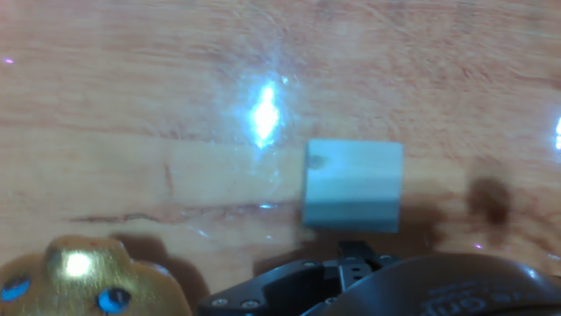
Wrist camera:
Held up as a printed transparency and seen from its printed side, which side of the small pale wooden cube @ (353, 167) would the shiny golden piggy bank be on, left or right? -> Left.
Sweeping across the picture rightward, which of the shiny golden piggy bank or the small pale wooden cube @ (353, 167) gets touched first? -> The shiny golden piggy bank.
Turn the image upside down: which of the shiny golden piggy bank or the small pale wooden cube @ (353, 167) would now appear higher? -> The shiny golden piggy bank.
